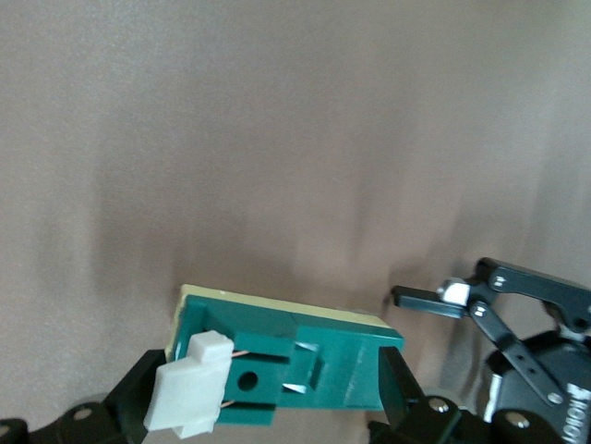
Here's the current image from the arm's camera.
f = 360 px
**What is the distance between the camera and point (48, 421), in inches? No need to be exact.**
7 inches.

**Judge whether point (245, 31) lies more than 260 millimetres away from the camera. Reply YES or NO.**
NO.

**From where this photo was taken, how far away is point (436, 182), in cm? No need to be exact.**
22 centimetres.

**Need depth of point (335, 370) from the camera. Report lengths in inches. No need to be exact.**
7 inches.

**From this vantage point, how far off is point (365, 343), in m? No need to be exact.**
0.18 metres.

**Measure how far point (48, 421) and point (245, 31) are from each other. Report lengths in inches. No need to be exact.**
8 inches.

